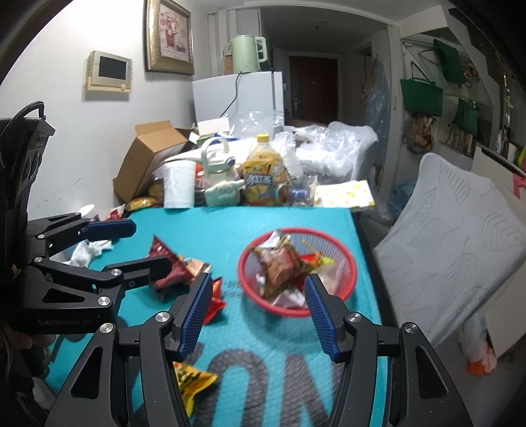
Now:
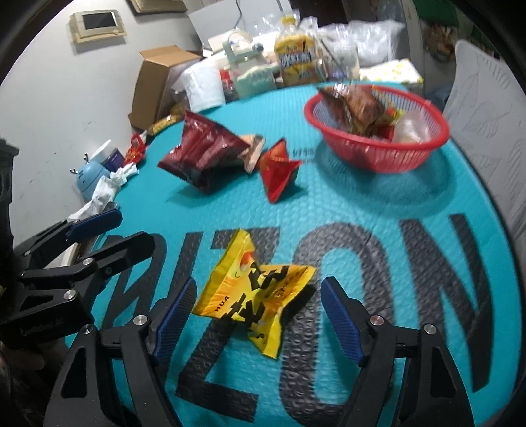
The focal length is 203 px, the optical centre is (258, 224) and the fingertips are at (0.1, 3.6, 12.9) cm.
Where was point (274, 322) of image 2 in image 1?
[190, 399]
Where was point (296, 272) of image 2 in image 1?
[205, 376]
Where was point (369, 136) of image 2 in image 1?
[280, 292]
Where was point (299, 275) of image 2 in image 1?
[207, 378]
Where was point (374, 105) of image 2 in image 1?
[291, 267]
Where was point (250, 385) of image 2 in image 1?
out of view
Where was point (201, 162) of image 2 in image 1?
[159, 282]
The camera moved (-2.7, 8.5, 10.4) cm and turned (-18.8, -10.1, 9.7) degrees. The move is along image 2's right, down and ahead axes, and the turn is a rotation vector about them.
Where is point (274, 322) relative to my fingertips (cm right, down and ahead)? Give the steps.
Same point in image 1: (190, 399)
Lens distortion: too large to triangulate
Depth: about 12.8 cm
Right of the camera: about 1.1 cm
Down from the camera: about 6.7 cm
From the fingertips = (right, down, depth) - fingertips = (1.1, 6.7, 12.8) - (0.1, 3.6, 12.9) = (1.0, 3.1, -0.1) cm
Is that point where the fingertips would close? no
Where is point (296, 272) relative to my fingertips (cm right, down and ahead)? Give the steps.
Same point in image 1: (205, 376)
Lens distortion: too large to triangulate
Depth: about 13.7 cm
Right of the camera: about 2.6 cm
Down from the camera: about 3.4 cm
From the fingertips = (right, down, depth) - fingertips = (2.6, 3.4, 13.7) - (0.1, 3.6, 12.9) = (2.5, -0.2, 0.8) cm
Is that point where the fingertips would close? maybe
